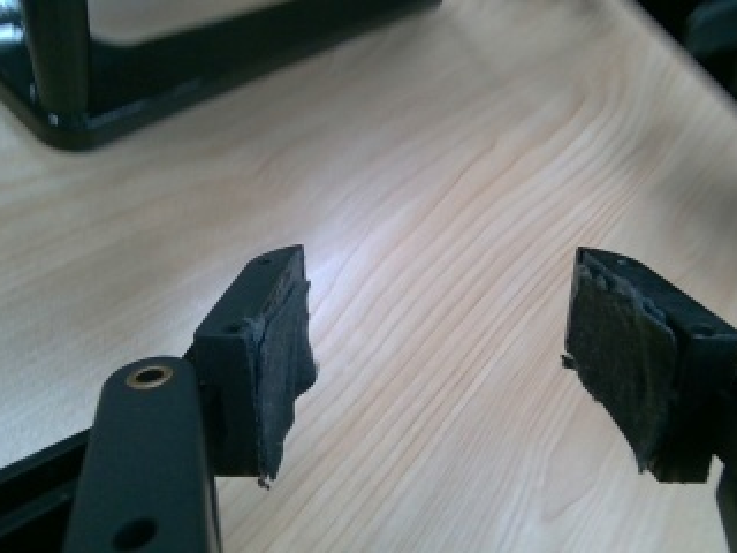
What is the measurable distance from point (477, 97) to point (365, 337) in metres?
0.182

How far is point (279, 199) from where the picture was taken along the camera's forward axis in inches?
8.14

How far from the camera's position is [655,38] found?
0.472 metres

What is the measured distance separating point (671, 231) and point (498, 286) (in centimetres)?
16.5

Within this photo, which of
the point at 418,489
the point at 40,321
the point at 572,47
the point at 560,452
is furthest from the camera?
the point at 572,47

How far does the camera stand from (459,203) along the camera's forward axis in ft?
0.815

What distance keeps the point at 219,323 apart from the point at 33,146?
14.8 centimetres

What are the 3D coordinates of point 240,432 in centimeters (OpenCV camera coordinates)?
(-1.9, 2.3, 7.4)

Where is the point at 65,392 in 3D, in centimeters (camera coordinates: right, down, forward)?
(-8.6, 3.3, 14.6)

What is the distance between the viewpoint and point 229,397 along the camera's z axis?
0.239 feet

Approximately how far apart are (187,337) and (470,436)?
0.110 meters

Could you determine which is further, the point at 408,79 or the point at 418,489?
the point at 408,79

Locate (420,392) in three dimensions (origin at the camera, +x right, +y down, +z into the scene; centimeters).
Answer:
(2.0, 4.5, 19.1)

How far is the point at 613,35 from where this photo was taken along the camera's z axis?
431mm

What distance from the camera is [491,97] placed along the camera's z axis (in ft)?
1.002

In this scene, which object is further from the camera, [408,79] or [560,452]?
[408,79]

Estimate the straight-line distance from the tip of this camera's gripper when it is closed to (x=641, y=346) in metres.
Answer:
0.045

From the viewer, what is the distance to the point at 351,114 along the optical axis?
0.812 ft

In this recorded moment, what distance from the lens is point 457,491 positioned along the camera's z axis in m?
0.178

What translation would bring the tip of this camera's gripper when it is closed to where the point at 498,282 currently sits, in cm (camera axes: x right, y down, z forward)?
(4.7, 0.1, 12.3)

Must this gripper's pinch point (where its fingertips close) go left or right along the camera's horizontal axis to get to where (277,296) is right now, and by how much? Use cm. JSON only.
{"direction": "left", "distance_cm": 3.0}

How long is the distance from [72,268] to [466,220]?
0.547 feet

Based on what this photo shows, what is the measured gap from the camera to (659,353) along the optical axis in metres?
0.073

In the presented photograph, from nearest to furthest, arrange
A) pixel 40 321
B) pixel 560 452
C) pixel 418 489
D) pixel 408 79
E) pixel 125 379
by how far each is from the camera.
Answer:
pixel 125 379
pixel 40 321
pixel 418 489
pixel 560 452
pixel 408 79

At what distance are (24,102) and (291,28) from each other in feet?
0.404

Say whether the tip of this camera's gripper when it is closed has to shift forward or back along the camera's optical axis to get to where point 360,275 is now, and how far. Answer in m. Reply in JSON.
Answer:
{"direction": "forward", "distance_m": 0.094}

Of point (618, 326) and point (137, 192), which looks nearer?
point (618, 326)
